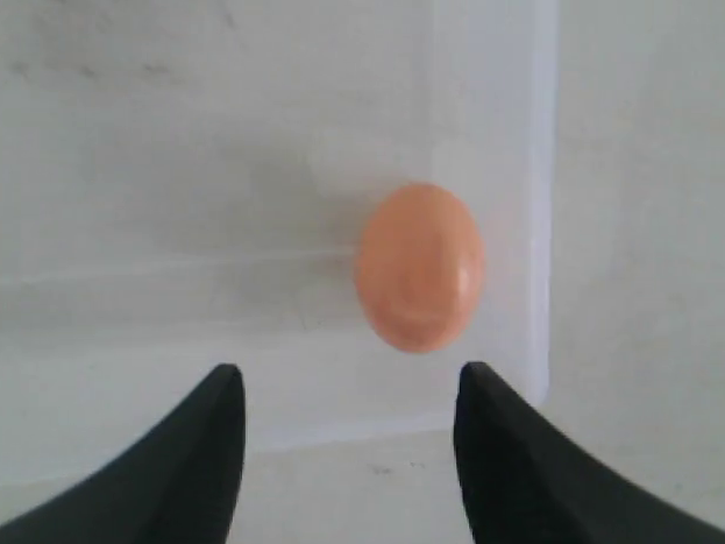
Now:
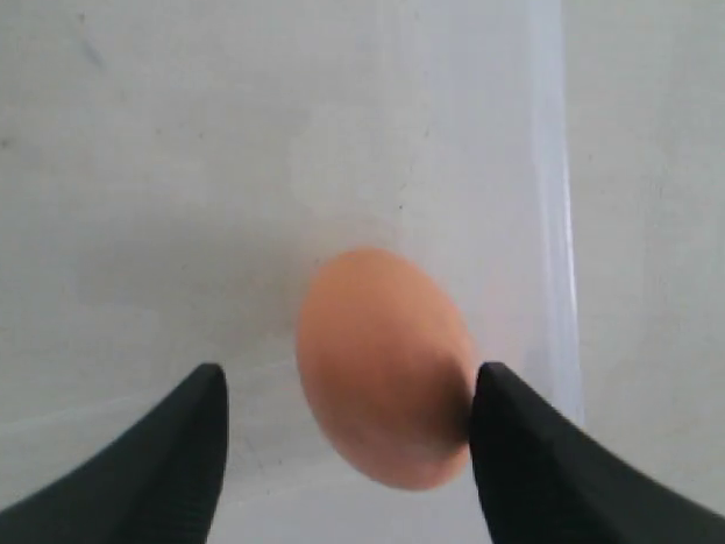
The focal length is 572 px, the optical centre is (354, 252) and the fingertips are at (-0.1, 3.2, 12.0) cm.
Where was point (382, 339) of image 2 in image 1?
[425, 248]
